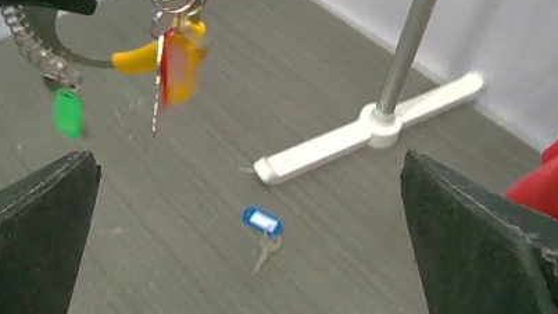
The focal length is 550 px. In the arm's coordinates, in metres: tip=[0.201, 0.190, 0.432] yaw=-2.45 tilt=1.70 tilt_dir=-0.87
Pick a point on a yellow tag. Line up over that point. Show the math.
Yellow tag: pixel (175, 64)
Where the gripper would land: below the picture
Error right in the picture ~ -0.036 m
Error up in the picture ~ 0.129 m
Picture right, in the arm's axes = (cos(yaw), sin(yaw)) = (cos(-2.45), sin(-2.45)) = (-0.770, -0.638)
Picture up, in the arm's axes = (-sin(yaw), cos(yaw)) = (0.638, -0.770)
Move = error right * picture right + error up * picture up = -0.036 * (-0.770, -0.638) + 0.129 * (0.638, -0.770) = (0.110, -0.076) m
Goal = tip + move = (0.201, 0.190) + (0.110, -0.076) = (0.311, 0.114) m
Distance to move = sqrt(0.110**2 + (-0.076)**2) = 0.134 m
Lined up to begin with (within 0.02 m)? 0.134 >= 0.02, so no
